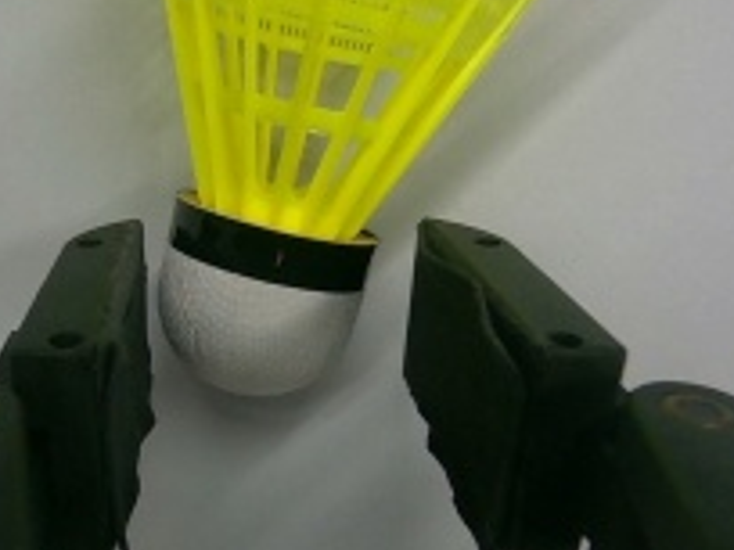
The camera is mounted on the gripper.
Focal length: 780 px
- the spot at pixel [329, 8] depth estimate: 8 centimeters.
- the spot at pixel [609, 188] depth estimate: 13 centimeters.
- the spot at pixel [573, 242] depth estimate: 13 centimeters.
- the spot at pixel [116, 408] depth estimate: 7 centimeters.
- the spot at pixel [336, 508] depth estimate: 12 centimeters.
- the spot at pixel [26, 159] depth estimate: 11 centimeters.
